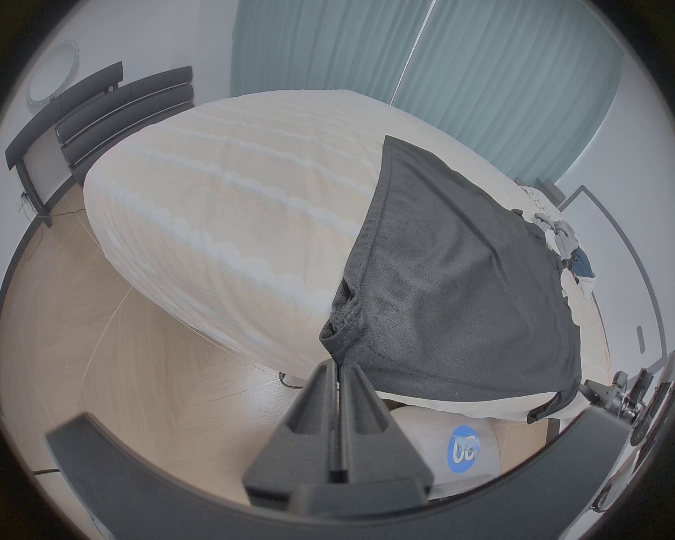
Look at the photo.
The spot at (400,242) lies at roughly 6.8 in from the camera.
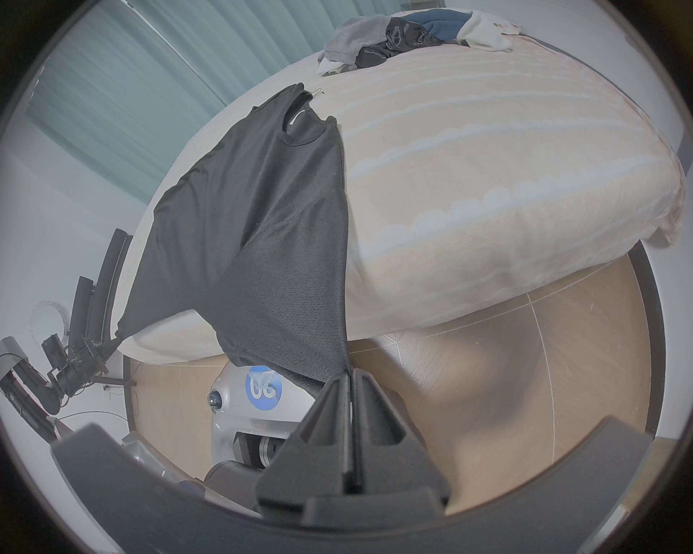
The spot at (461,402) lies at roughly 14.6 in from the camera.
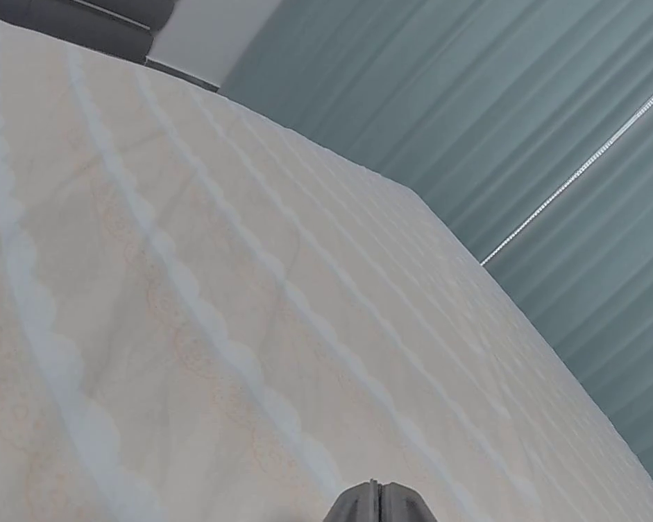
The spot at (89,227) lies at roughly 6.6 in from the camera.
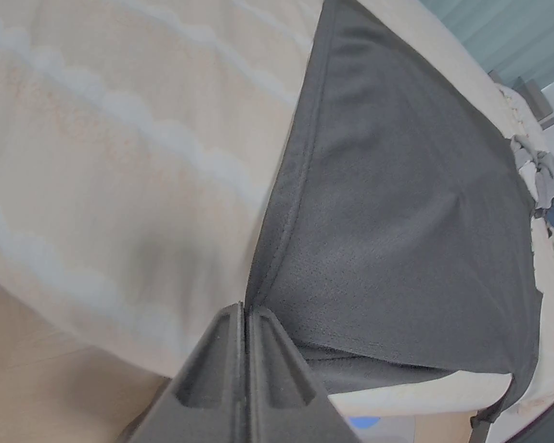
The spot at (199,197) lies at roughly 4.2 in from the camera.
